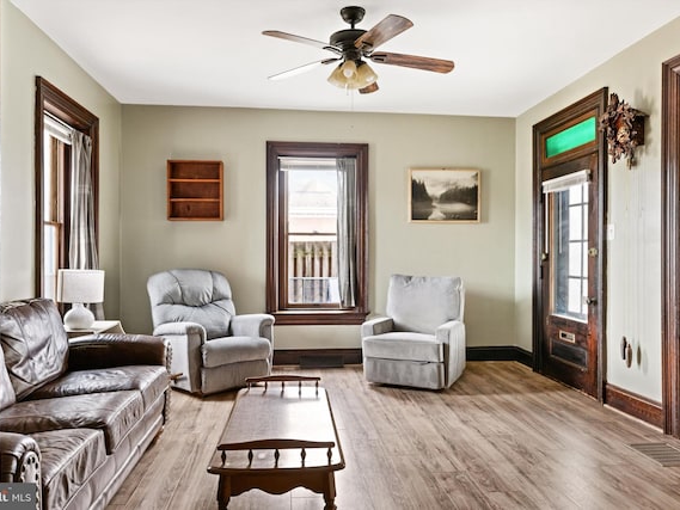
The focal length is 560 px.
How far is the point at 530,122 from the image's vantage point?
5823 millimetres

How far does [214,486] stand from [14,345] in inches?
48.1

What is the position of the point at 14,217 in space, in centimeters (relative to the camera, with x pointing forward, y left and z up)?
(341, 198, 23)

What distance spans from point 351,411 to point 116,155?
3410 millimetres

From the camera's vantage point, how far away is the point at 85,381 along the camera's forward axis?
3011 mm

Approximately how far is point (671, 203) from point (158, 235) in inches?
176

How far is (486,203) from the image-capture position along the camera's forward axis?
20.0 feet

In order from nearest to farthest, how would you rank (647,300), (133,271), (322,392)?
(322,392), (647,300), (133,271)

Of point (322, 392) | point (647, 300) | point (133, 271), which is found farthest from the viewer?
point (133, 271)

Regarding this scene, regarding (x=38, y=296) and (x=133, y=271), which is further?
(x=133, y=271)

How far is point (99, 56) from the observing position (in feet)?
14.2

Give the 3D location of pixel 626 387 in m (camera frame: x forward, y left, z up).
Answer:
(4.14, -2.10, -0.97)

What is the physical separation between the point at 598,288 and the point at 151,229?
4.16 metres

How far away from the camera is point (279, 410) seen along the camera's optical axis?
2.86 metres

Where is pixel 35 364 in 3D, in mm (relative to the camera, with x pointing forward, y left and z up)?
(2939, 1596, -576)

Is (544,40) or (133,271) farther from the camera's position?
(133,271)

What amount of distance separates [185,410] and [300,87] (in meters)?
2.91

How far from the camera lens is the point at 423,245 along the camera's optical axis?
6.03 meters

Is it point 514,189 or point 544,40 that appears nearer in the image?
point 544,40

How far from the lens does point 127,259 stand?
566 centimetres

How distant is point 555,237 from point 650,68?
1.80 meters

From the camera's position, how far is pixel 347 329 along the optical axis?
5919 mm

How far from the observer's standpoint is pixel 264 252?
19.1 ft
